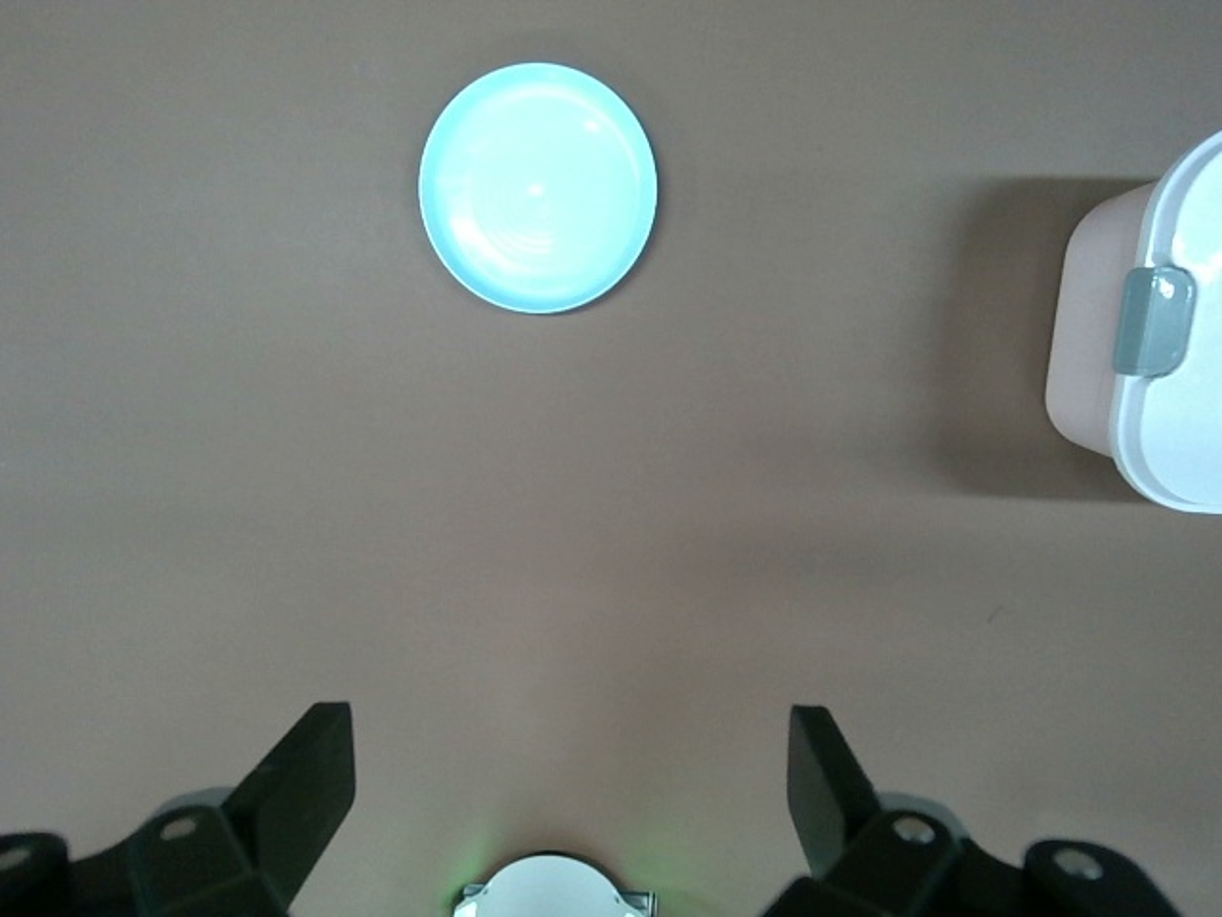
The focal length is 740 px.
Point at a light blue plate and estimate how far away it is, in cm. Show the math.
Position in the image: (537, 167)
Edge pixels: (537, 63), (537, 312)
Span in the image = 312 - 63 = 249 px
Physical span ≈ 18.5 cm
Depth = focal length · physical span / span in the image = 740 · 18.5 / 249 = 55.0 cm
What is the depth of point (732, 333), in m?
0.608
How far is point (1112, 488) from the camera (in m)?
0.624
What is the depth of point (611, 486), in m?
0.637
